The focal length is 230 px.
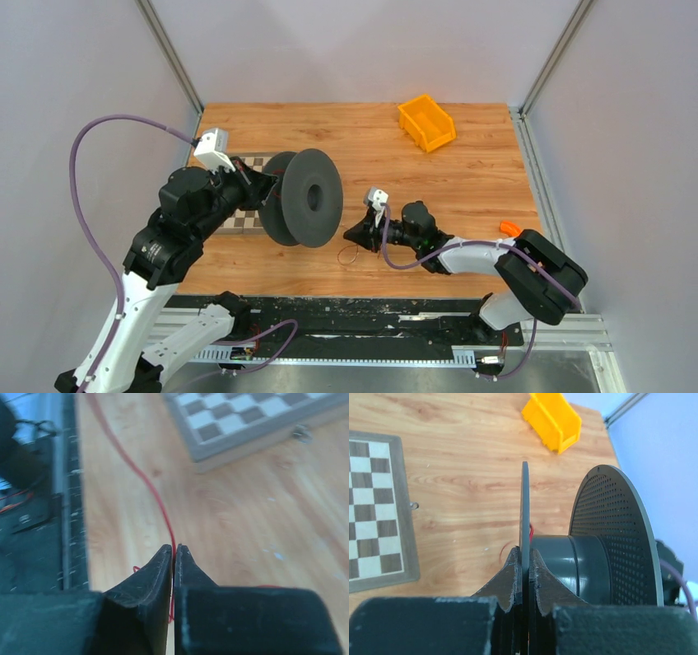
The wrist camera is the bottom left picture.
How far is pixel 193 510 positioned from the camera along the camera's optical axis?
29.2 centimetres

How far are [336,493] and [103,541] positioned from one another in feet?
0.931

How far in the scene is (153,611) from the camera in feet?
0.264

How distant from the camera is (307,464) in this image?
0.918 feet

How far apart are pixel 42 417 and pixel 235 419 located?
41.1cm

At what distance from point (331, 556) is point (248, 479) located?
0.127m

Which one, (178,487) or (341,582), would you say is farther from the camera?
(178,487)

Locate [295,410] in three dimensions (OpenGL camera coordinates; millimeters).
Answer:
(155, 145, -293)

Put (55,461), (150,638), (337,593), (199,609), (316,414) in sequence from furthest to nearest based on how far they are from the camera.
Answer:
(55,461), (316,414), (337,593), (150,638), (199,609)

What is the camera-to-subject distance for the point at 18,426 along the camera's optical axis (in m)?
0.325

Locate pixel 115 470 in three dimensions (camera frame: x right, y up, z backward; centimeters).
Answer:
(-9.1, 8.2, -36.3)

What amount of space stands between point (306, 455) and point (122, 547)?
25.7 cm

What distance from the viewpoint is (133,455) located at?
0.369 m

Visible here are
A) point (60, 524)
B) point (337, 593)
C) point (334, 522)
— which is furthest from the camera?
point (60, 524)

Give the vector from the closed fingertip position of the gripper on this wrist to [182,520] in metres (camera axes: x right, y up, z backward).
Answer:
(0.012, 0.022, -0.139)

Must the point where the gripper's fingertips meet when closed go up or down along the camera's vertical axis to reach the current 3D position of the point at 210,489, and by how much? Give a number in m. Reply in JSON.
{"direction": "up", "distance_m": 0.062}

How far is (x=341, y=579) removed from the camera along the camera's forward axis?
8.36 inches

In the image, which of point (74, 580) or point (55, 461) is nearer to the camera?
point (74, 580)

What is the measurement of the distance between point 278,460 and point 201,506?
0.115m

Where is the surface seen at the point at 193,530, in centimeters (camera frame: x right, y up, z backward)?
(2.3, -0.7, -27.8)

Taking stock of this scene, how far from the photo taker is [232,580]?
23.9 cm

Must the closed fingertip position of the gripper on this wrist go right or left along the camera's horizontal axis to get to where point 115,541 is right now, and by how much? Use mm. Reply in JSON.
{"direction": "left", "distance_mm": 74}

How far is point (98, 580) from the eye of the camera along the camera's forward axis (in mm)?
280

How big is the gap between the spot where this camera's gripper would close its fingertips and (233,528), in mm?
135

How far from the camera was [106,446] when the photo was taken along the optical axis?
39.9 cm

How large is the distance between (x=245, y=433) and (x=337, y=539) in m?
0.166

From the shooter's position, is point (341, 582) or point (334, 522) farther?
point (334, 522)
